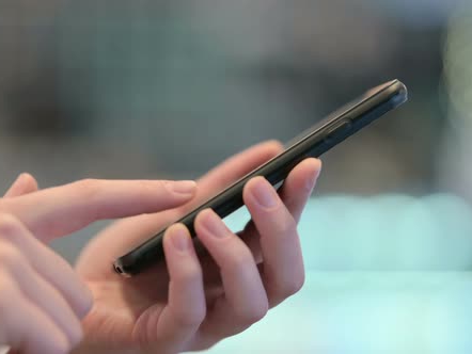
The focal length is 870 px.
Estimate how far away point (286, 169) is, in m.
0.367
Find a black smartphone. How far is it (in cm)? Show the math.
Location: (281, 165)
Edge pixels: (116, 270), (403, 84)
Apparent span = √((403 - 116)² + (270 - 84)²) = 342 px
Physical span ≈ 14.3 cm
Distance from the camera = focal length · physical span / apparent span = 870 · 14.3 / 342 = 36.4 cm
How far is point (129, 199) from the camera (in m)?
0.371
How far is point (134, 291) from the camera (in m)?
0.428
